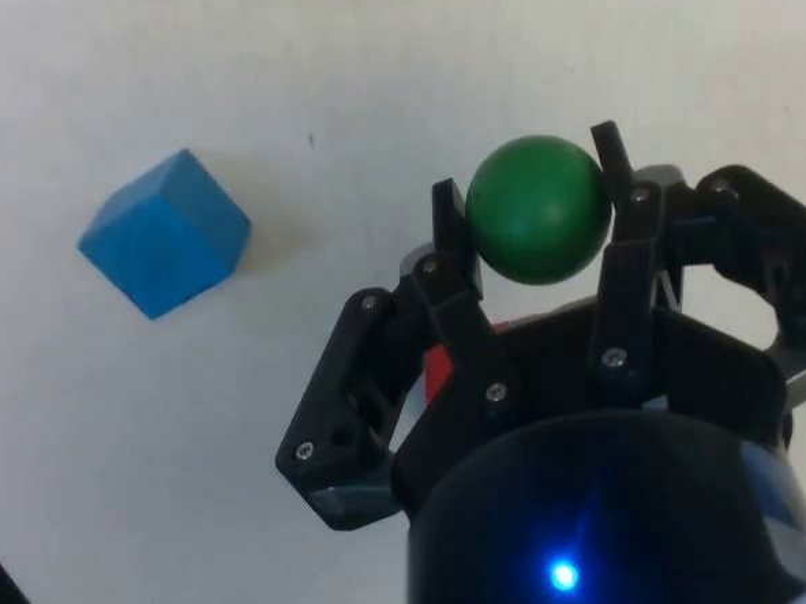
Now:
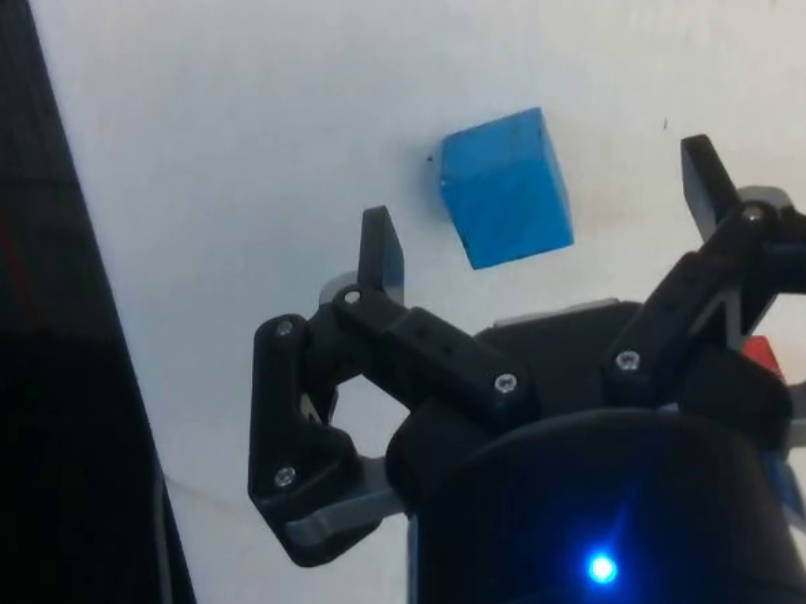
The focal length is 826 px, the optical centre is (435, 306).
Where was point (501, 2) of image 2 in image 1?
[104, 59]
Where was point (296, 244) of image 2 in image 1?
[24, 328]
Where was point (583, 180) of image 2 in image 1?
[261, 210]
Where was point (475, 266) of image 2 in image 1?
[151, 316]
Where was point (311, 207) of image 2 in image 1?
[22, 290]
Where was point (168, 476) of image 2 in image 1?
[10, 578]
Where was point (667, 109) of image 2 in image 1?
[307, 126]
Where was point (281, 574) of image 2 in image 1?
out of view
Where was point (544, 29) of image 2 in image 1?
[156, 75]
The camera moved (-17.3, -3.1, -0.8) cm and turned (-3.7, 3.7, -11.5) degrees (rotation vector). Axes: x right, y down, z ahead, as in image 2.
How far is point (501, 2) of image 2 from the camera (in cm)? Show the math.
In image 1: (104, 59)
Lens distortion: small
Without the rotation = (104, 59) rotated by (3.7, -3.7, 11.5) degrees = (97, -78)
Shift in x = 97 − 501 = -404 px
Pixels from centre = 97 − 435 = -338 px
Depth = (focal length × move right − pixels from centre × move ahead) ÷ shift = (826 × (-17.3) − (-338) × (-0.8)) ÷ (-404) = (-14289.8 − 270.4) ÷ (-404) = -14560.2 ÷ (-404) = 36.0 cm
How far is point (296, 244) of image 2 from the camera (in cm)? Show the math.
In image 1: (24, 328)
Lens distortion: small
Without the rotation = (24, 328) rotated by (3.7, -3.7, 11.5) degrees = (-37, 184)
Shift in x = -37 − 296 = -333 px
Pixels from centre = -37 − 435 = -472 px
Depth = (focal length × move right − pixels from centre × move ahead) ÷ shift = (826 × (-17.3) − (-472) × (-0.8)) ÷ (-333) = (-14289.8 − 377.6) ÷ (-333) = -14667.4 ÷ (-333) = 44.0 cm
